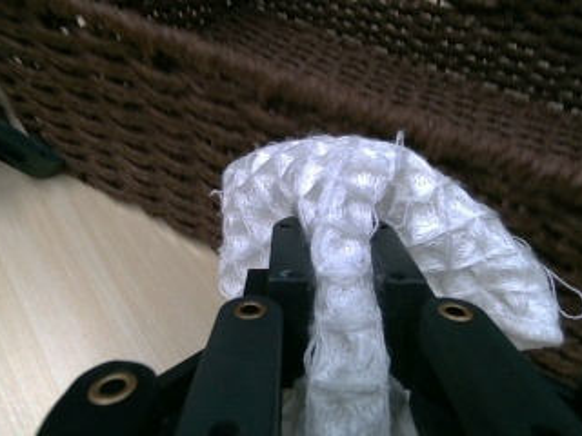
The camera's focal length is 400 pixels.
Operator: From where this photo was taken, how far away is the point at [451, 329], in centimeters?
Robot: 6.4 centimeters
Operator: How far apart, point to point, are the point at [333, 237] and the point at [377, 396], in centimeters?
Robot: 3.2 centimeters
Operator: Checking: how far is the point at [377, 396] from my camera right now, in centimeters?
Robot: 7.1 centimeters
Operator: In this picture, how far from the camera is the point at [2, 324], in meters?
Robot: 0.188 meters
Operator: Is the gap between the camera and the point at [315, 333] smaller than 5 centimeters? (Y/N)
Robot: N
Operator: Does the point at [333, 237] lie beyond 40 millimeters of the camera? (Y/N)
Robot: Y
